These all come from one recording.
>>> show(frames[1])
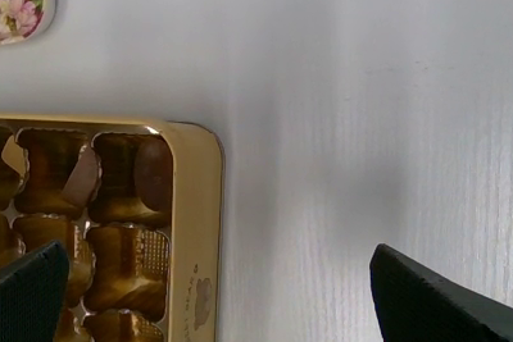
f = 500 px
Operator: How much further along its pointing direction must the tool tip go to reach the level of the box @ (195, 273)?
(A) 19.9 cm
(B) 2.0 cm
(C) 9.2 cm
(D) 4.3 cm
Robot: D
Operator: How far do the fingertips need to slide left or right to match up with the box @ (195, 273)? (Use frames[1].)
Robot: left by 1.2 cm
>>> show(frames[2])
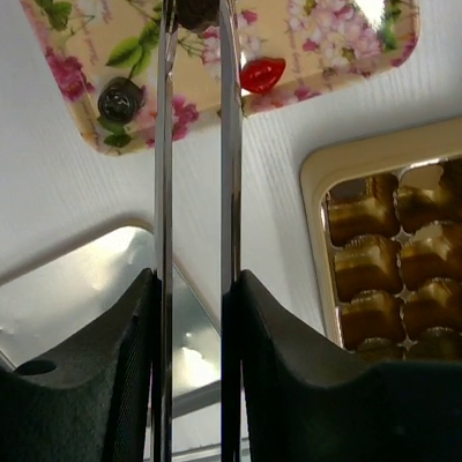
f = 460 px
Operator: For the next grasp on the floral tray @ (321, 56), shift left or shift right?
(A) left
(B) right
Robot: B
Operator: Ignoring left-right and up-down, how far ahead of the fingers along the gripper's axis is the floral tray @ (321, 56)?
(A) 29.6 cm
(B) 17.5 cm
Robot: B
